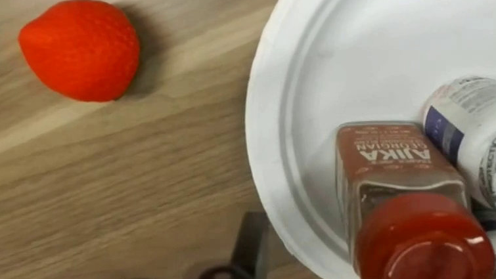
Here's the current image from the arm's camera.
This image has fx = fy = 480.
Please check if the orange plushie near (81, 52)'s width goes beyond 3 cm. (yes/no)
Yes
How far does the orange plushie near (81, 52) sit from the white plate near (449, 15)?
Around 16.4 cm
What's the z-distance of the white plate near (449, 15) from the camera?
Around 22.8 cm
Checking: how far is the orange plushie near (81, 52) from my camera right now?
Around 19.3 cm
Give the depth of the red-capped bottle near (413, 219) relative to the camera.
Around 14.8 cm
